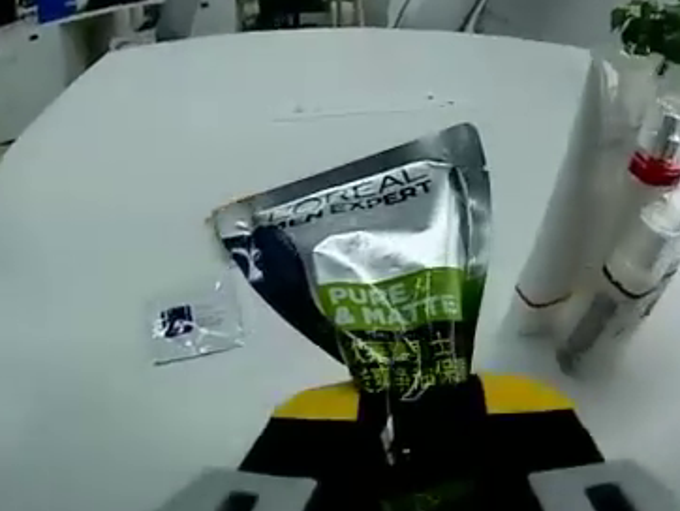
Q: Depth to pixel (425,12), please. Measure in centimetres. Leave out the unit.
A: 106.0
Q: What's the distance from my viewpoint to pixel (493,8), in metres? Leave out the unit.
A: 2.959
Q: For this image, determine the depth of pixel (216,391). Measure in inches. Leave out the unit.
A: 8.7
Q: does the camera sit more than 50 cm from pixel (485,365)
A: No.
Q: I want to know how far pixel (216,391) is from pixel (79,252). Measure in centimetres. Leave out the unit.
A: 19.5
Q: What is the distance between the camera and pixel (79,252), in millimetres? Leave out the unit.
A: 301
